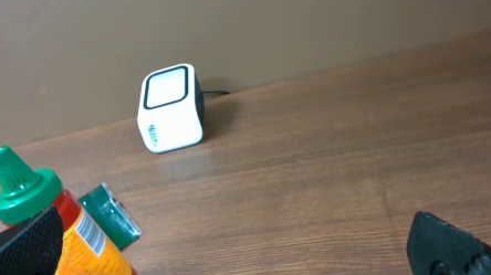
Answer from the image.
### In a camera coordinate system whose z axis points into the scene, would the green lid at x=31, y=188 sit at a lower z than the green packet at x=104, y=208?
Yes

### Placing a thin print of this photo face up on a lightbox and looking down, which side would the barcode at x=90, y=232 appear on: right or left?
Left

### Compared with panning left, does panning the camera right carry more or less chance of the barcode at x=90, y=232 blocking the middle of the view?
Less

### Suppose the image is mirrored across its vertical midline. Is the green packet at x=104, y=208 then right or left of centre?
Right

